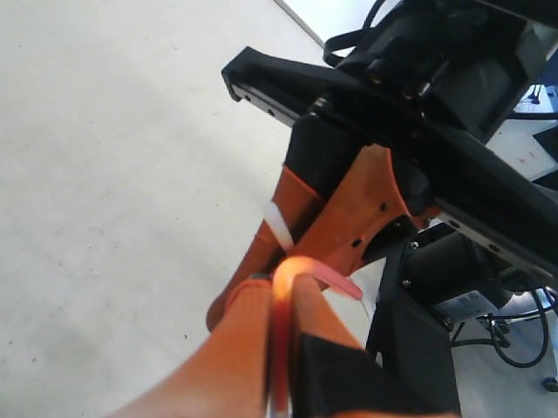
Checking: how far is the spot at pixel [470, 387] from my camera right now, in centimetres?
121.3 centimetres.
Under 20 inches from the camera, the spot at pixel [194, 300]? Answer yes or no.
Yes.
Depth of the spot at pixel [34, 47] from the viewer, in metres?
0.359 metres.
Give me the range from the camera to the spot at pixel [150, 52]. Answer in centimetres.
43.9 centimetres.
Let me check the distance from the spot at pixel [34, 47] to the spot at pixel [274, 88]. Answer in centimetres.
27.9 centimetres.
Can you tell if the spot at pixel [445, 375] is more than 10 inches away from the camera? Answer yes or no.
Yes.
